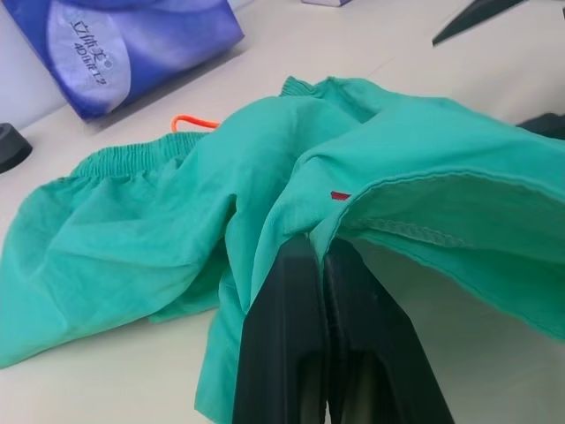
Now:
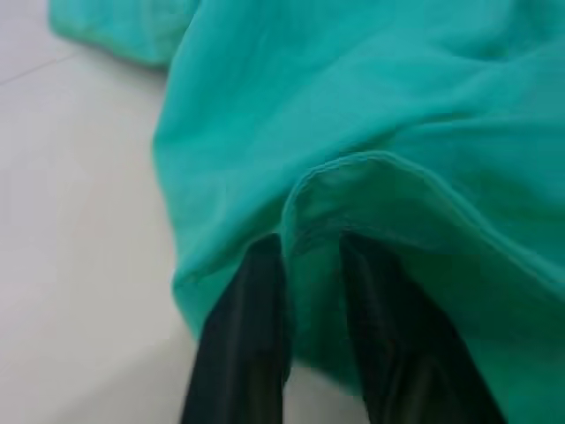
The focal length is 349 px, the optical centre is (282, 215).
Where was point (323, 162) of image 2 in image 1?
moved
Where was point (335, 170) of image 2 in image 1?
moved
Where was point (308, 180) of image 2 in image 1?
moved
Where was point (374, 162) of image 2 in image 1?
moved
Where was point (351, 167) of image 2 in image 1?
moved
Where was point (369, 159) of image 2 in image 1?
moved
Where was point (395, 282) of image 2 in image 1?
on the gripper
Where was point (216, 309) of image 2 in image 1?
on the gripper
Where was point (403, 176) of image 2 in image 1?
moved
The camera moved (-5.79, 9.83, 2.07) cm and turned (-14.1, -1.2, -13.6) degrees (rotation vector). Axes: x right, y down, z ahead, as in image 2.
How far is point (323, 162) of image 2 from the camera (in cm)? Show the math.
Match in image 1: it moved, so can't triangulate
Depth ≈ 9.0 cm
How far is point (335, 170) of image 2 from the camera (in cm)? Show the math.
Match in image 1: it moved, so can't triangulate
Depth ≈ 8.2 cm
